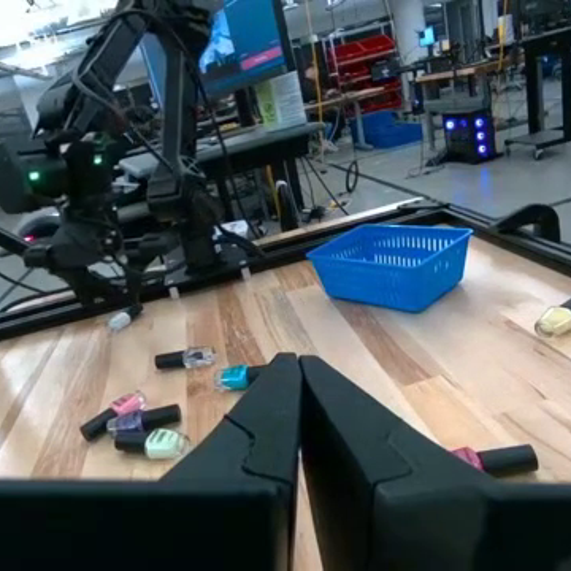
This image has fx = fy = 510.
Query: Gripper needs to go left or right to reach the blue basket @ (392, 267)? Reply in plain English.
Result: The side of the gripper that the blue basket @ (392, 267) is on is the right.
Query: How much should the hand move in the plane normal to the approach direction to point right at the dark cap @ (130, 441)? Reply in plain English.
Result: The in-plane displacement from the gripper axis to the dark cap @ (130, 441) amounts to 10.8 centimeters to the left and 20.6 centimeters down.
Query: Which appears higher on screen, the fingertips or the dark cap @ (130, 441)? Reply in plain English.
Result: In the image, the fingertips appear higher than the dark cap @ (130, 441).
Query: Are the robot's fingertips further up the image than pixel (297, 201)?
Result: No.
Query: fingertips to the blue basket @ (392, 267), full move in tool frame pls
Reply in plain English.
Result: In the gripper's frame, the offset from the fingertips to the blue basket @ (392, 267) is 12.7 centimeters to the right, 10.3 centimeters down and 38.3 centimeters forward.
